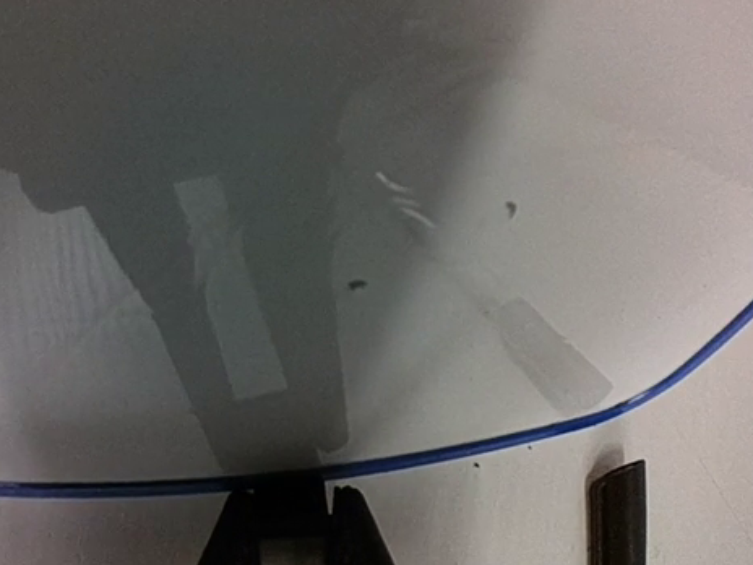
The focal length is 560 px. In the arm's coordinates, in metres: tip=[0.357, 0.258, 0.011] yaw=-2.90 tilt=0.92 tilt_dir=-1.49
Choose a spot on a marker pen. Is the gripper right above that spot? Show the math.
Marker pen: pixel (289, 564)
Going straight down, the gripper lands at: (308, 509)
Gap right in the image: about -0.004 m
Gap up in the image: about -0.010 m
Image right, in the arm's axes = (cos(yaw), sin(yaw)) = (cos(-2.90), sin(-2.90)) = (-0.971, -0.239)
Image up, in the arm's axes = (-sin(yaw), cos(yaw)) = (0.239, -0.971)
Move = gap right * image right + gap up * image up = -0.004 * (-0.971, -0.239) + (-0.010) * (0.239, -0.971) = (0.001, 0.011) m
Target = tip + move = (0.357, 0.258) + (0.001, 0.011) = (0.358, 0.269) m
Distance to move = sqrt(0.001^2 + 0.011^2) = 0.011 m
Lined up (within 0.02 m)? 0.011 < 0.02, so yes
